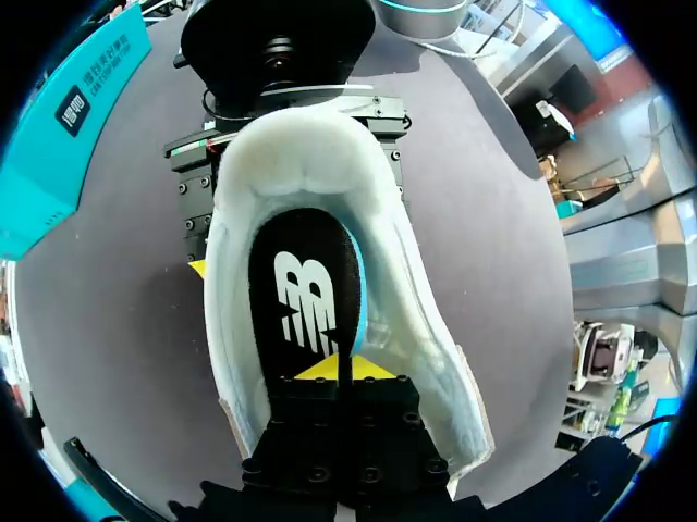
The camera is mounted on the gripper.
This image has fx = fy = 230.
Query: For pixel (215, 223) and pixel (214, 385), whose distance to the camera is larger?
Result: Pixel (214, 385).
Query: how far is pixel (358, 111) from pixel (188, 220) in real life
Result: Approx. 10.1 cm.
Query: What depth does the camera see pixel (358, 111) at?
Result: Approx. 9.4 cm.
